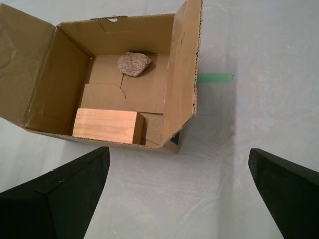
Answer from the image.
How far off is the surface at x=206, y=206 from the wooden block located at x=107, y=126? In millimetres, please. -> 211
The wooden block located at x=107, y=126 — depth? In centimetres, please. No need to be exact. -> 34
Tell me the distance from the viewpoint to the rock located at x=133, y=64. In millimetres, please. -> 381
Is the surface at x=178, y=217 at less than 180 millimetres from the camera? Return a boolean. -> false
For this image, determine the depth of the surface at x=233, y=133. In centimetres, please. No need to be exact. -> 32
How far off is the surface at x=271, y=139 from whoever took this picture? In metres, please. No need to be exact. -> 0.31
